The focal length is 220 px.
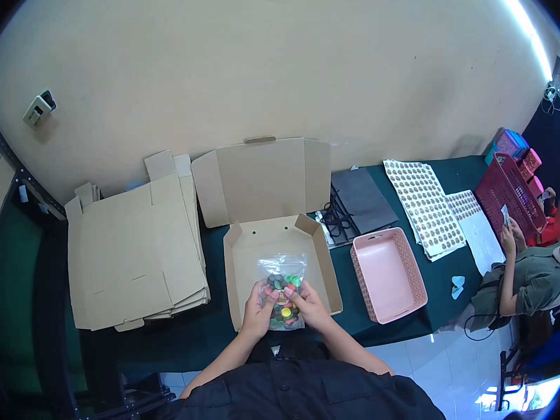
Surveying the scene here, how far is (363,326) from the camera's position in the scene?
0.624 meters

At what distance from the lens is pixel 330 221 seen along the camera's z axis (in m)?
0.815

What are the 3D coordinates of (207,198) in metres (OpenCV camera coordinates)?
(-0.248, -0.039, 0.706)

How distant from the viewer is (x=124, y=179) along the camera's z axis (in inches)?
24.97

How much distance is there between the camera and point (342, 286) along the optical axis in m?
0.707

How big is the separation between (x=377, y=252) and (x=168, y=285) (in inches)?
27.99

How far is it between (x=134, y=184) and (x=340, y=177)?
83.9 centimetres

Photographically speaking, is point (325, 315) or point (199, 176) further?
point (199, 176)

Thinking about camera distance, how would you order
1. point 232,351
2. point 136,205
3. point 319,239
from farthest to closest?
point 319,239 → point 136,205 → point 232,351

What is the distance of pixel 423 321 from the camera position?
579mm

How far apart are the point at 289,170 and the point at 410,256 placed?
56.4 cm

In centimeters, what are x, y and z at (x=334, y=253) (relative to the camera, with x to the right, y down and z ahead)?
(20.2, 16.0, 76.4)

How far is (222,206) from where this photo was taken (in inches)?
29.39

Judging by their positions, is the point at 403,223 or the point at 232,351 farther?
the point at 403,223

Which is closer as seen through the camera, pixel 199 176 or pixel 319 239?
pixel 199 176

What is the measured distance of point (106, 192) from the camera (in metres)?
0.627

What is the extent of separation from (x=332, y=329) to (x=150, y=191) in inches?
24.45

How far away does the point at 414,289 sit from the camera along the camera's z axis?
2.188 ft

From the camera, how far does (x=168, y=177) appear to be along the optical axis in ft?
2.006

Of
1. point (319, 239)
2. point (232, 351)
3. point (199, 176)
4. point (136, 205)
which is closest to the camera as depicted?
point (232, 351)

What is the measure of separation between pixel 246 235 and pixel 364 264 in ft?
1.480

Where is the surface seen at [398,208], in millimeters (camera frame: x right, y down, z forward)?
(521, -10, 843)

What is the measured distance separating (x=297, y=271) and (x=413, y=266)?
53.7cm
